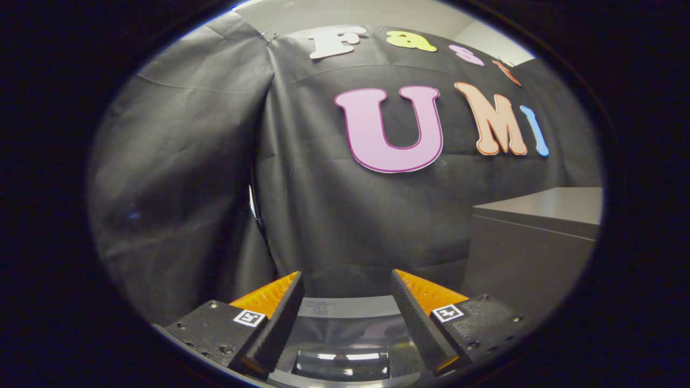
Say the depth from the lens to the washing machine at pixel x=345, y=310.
Somewhere near 28.1 centimeters.
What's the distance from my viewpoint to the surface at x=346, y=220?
It's roughly 48.9 centimeters from the lens.
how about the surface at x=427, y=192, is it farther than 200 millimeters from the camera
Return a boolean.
true
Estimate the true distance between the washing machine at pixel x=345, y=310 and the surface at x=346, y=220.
roughly 27.5 centimeters
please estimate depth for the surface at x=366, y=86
Maybe 41.6 centimeters.
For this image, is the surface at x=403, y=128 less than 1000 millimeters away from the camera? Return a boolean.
true
